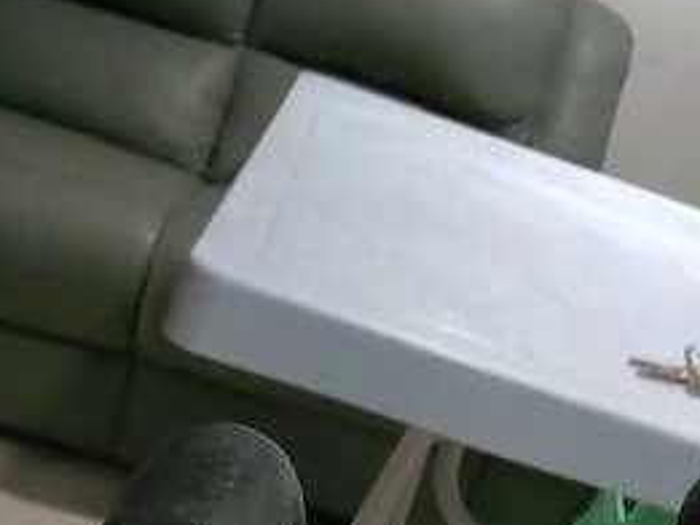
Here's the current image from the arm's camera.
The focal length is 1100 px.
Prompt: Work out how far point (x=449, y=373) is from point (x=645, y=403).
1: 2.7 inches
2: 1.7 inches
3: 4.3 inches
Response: 3

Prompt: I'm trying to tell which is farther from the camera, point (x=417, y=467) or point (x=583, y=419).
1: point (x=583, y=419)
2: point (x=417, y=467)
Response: 2

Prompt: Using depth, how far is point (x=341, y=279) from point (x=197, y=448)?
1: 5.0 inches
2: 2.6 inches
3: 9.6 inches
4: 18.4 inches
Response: 4

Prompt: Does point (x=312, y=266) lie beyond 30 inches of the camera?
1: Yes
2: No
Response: 2

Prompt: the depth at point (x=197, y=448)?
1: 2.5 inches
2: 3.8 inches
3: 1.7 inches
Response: 2

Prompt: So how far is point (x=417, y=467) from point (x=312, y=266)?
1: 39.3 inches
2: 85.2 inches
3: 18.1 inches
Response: 3

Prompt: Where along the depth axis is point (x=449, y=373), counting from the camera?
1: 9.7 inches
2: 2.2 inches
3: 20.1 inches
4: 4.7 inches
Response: 3

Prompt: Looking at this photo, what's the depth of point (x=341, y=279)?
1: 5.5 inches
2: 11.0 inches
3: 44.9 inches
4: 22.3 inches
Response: 4

